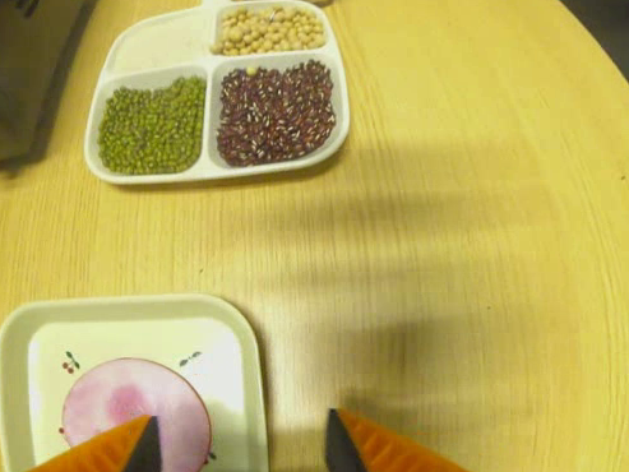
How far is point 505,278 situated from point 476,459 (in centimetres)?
9.9

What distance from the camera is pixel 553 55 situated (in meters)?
0.235

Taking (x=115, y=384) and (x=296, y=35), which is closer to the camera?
(x=115, y=384)

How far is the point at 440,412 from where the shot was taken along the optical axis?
164 mm

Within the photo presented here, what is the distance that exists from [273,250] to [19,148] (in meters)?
0.176

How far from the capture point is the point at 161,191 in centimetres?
20.7

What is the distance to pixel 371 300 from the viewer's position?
0.184 m

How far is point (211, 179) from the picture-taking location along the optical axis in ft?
0.683

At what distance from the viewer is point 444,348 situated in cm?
17.5

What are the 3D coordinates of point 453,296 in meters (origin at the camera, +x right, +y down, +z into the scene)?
(0.067, 0.031, 0.183)

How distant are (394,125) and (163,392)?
196 millimetres

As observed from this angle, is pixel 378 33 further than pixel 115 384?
Yes

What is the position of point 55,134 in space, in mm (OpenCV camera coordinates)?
(-171, -81, 227)

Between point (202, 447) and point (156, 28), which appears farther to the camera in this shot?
point (156, 28)

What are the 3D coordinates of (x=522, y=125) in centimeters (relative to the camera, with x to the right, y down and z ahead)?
(12.8, -7.4, 21.4)

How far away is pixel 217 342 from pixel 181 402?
3.7 centimetres

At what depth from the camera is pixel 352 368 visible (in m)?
0.173

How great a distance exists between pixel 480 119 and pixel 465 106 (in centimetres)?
1.3

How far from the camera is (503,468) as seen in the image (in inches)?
5.97

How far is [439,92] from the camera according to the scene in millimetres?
223

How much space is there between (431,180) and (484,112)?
0.217ft
